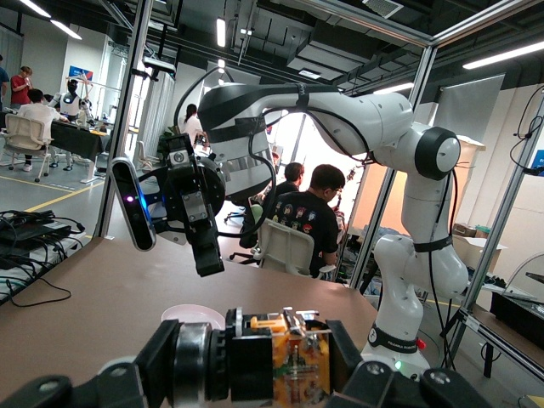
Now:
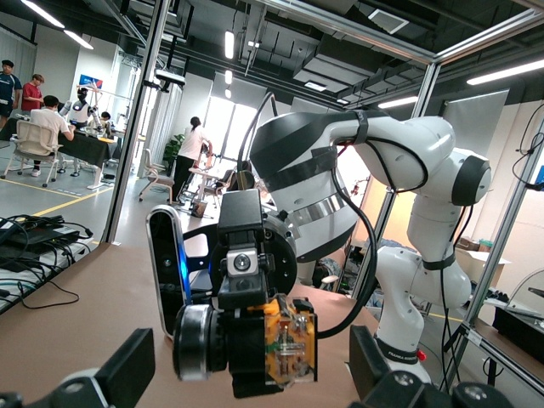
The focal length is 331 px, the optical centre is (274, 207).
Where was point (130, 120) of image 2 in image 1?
[119, 110]
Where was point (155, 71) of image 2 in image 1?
[143, 59]
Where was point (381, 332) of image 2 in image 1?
[379, 321]
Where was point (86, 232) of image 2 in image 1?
[77, 227]
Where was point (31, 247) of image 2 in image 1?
[21, 244]
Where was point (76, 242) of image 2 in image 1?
[67, 237]
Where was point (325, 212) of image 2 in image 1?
moved
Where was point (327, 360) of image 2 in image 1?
hidden
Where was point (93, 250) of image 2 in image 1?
[85, 245]
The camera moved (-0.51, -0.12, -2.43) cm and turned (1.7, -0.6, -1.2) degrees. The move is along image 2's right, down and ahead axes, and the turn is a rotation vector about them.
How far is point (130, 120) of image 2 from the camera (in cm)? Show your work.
Same point in image 1: (119, 110)
Lens distortion: small
With the camera's turn undone = (119, 110) rotated by (-1.7, 0.6, 1.2) degrees = (126, 118)
Parallax in x = 126 - 130 = -4 px, too small to triangulate
Depth by eye ~ 133.4 cm
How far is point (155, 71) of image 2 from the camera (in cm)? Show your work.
Same point in image 1: (143, 59)
Lens distortion: small
With the camera's turn undone = (143, 59) rotated by (-1.7, 0.6, 1.2) degrees = (152, 69)
Parallax in x = 152 - 155 = -3 px, too small to triangulate
Depth by eye ~ 129.4 cm
